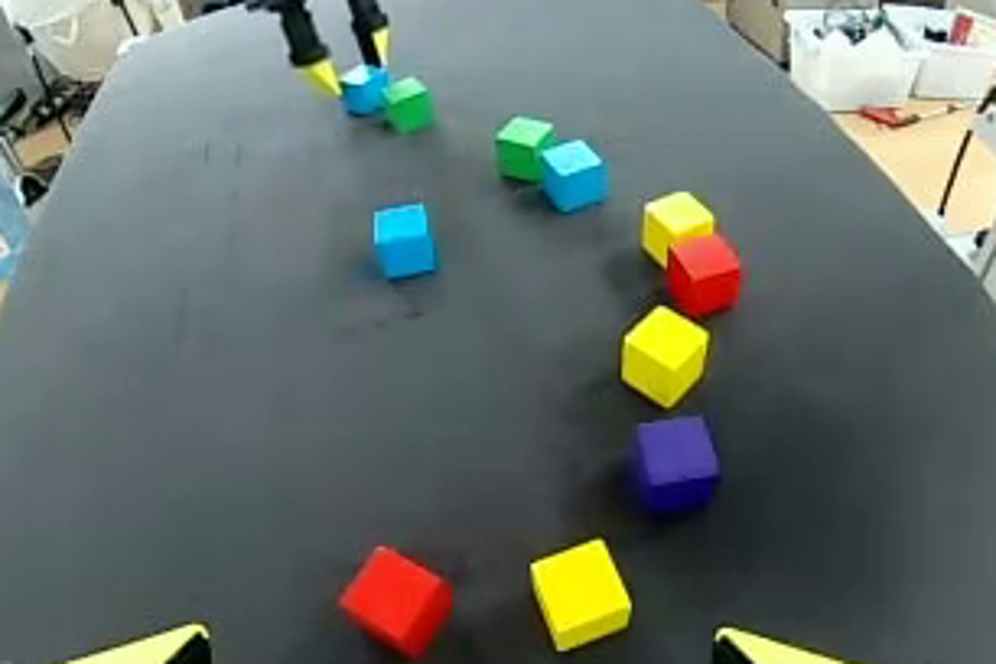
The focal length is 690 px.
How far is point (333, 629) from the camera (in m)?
0.280
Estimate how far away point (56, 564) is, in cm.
31.6
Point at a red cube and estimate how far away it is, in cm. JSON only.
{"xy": [395, 600], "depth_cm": 25.5}
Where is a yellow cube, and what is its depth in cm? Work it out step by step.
Pixel: (581, 594)
Endpoints: (540, 610), (619, 580)
Size in the image = sqrt((619 - 540)**2 + (610 - 580)**2) = 85 px
Physical size ~ 3.2 cm
Distance = focal length * physical size / size in the image = 690 * 3.2 / 85 = 26.0 cm
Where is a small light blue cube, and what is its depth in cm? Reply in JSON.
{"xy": [401, 226], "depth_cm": 39.0}
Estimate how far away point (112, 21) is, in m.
1.729
